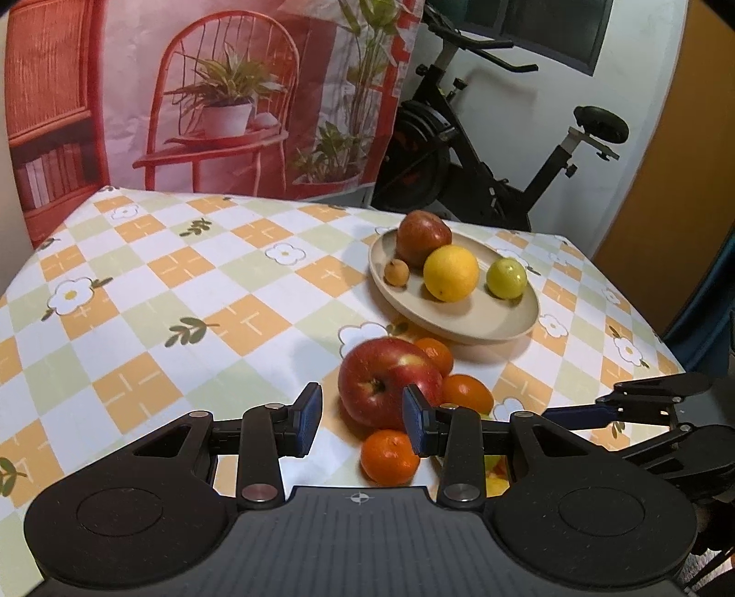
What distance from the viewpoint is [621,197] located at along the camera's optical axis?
106.5 cm

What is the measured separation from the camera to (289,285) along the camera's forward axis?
12.93 inches

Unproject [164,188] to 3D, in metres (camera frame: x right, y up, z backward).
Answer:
(-0.474, 0.295, -0.692)

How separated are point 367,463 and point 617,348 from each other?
38.0 centimetres

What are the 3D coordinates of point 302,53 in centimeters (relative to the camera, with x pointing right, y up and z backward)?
(-16.0, 69.7, -73.0)

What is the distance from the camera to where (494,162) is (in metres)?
1.360

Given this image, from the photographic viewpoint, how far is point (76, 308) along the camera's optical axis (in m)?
0.241

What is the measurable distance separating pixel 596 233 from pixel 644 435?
1277 millimetres

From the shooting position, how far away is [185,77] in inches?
21.69

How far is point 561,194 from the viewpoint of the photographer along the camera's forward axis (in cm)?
124.8

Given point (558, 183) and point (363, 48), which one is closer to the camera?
point (363, 48)

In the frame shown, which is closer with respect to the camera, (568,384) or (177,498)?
(177,498)

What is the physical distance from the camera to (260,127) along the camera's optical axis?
0.800m

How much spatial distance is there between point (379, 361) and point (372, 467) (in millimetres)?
65

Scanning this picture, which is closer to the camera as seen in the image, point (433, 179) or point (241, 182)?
point (241, 182)

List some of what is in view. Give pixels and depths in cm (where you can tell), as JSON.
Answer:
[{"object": "red apple", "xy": [388, 388], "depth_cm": 20.2}, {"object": "exercise bike", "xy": [483, 175], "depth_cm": 101.0}, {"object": "beige plate", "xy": [460, 331]}, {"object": "checked flower-print cloth", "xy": [184, 285], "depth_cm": 29.8}, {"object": "yellow citrus", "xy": [450, 273], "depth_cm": 31.7}, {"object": "red printed backdrop", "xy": [230, 92], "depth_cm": 66.3}]

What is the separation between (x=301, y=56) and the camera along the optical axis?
737 mm

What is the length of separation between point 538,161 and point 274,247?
4.386 feet
